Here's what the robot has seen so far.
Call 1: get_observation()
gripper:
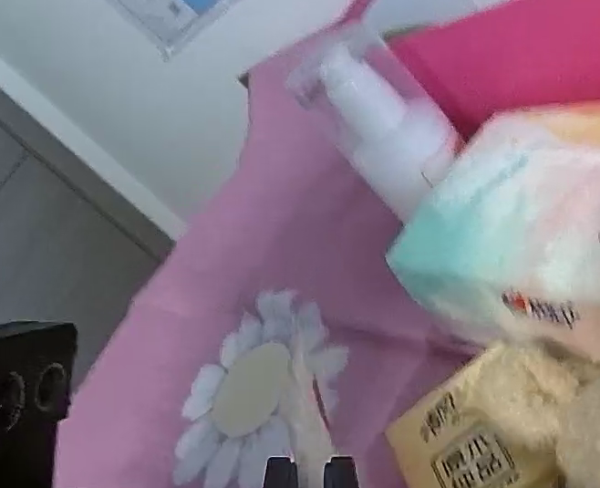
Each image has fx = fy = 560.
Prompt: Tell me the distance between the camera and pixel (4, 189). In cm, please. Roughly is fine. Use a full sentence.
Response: The camera's distance to pixel (4, 189) comes out to 133 cm.

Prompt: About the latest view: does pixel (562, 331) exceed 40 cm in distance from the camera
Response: no

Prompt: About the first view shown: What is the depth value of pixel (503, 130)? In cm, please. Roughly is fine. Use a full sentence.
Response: The camera's distance to pixel (503, 130) comes out to 20 cm.

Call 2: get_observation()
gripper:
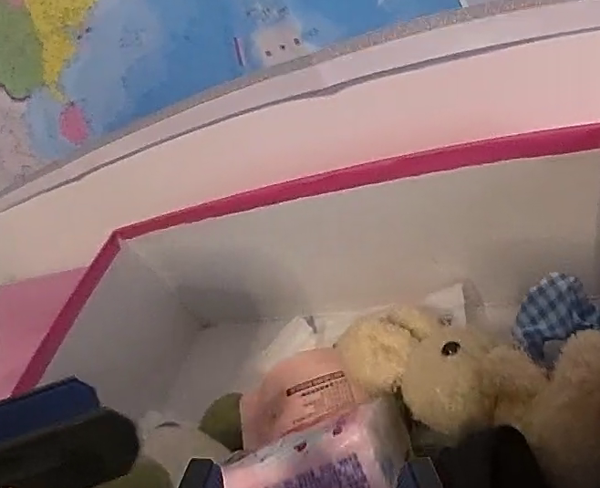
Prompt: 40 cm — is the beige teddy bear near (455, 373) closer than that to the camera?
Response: yes

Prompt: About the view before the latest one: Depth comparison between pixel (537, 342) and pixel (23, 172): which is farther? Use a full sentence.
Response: Of pixel (537, 342) and pixel (23, 172), the more remote from the camera is pixel (23, 172).

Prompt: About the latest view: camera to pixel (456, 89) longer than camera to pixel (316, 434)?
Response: yes

